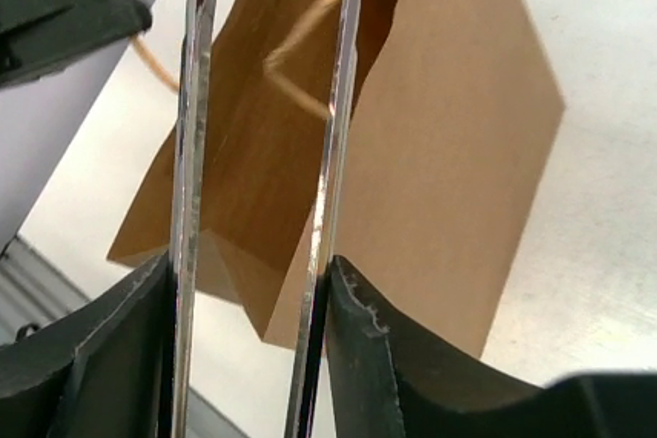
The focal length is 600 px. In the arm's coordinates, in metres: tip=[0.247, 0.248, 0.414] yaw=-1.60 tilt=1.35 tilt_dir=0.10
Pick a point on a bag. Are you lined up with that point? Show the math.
Bag: pixel (456, 112)
Where the gripper would land if lowered vertically: (249, 269)
Error right in the picture ≈ 0.024 m
Error up in the picture ≈ 0.141 m
Picture right, in the arm's axes = (cos(yaw), sin(yaw)) = (cos(-1.60), sin(-1.60)) = (-0.029, -1.000)
Picture up, in the arm's axes = (-sin(yaw), cos(yaw)) = (1.000, -0.029)
Move = error right × picture right + error up × picture up = 0.024 × (-0.029, -1.000) + 0.141 × (1.000, -0.029) = (0.140, -0.028) m
Goal = tip + move = (0.247, 0.248) + (0.140, -0.028) = (0.387, 0.220) m
Length of the move = √(0.140² + (-0.028)²) = 0.143 m
Lined up (within 0.02 m)? 0.143 ≥ 0.02, so no
